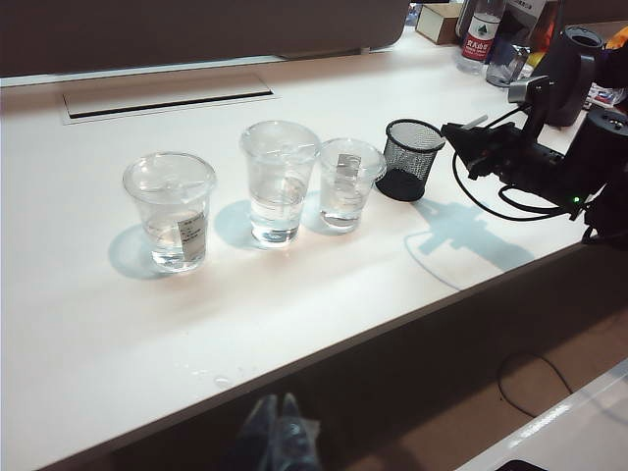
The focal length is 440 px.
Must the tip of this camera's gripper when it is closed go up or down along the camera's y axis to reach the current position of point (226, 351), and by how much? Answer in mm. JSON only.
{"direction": "down", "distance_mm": 87}

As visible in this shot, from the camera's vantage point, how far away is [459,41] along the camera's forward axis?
1.288 m

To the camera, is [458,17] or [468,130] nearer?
[468,130]

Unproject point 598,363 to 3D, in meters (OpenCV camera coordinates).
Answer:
(0.876, 0.404, 1.422)

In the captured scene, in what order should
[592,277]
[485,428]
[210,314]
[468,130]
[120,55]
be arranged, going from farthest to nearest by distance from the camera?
[592,277] → [485,428] → [120,55] → [468,130] → [210,314]

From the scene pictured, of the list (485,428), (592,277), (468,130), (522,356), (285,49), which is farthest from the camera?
(592,277)

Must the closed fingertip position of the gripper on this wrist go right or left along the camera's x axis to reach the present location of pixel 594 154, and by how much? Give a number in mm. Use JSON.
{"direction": "right", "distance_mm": 302}

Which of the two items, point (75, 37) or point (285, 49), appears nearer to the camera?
point (75, 37)

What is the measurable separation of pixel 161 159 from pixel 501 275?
47.7 centimetres

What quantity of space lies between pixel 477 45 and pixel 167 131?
0.797 metres

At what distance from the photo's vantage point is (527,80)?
52.8 cm

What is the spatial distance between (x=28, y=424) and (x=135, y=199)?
0.228 m

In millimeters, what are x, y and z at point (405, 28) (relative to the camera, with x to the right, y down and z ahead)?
(250, -623, 1342)

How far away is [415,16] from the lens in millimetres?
1341

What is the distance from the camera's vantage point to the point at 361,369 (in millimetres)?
1289

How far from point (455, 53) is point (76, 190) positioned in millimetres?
1053

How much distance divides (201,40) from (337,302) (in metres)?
0.655

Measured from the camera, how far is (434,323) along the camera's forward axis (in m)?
1.448

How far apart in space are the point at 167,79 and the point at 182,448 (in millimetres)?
829

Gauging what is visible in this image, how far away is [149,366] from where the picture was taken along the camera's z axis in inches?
18.04

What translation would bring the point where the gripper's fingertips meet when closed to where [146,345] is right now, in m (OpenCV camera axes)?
(-0.177, 0.078, 0.379)

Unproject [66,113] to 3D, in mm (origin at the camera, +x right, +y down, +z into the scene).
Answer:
(-439, -211, 767)

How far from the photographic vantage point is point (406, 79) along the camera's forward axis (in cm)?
107.4

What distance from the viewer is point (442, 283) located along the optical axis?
60.2cm

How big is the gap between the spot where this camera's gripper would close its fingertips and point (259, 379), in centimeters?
39.4

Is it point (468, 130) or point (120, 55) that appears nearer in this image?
point (468, 130)

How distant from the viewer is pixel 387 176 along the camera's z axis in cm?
70.8
